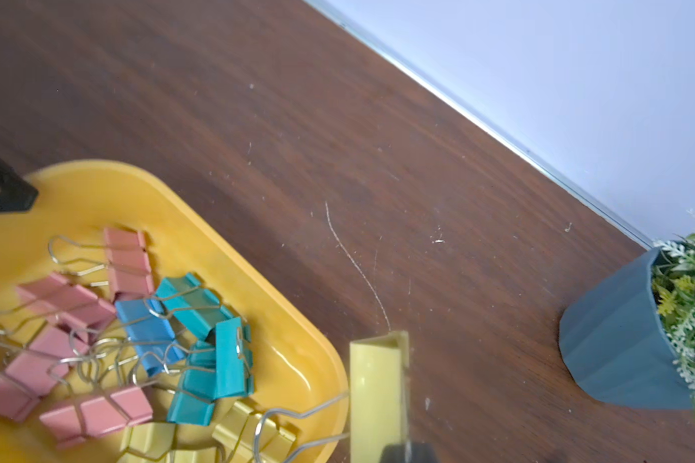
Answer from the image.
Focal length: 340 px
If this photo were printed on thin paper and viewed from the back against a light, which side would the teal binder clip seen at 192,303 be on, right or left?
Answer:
right
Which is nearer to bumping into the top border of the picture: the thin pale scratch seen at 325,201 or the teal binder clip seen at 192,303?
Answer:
the thin pale scratch
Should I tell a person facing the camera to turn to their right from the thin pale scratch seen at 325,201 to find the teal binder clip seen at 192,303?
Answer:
yes
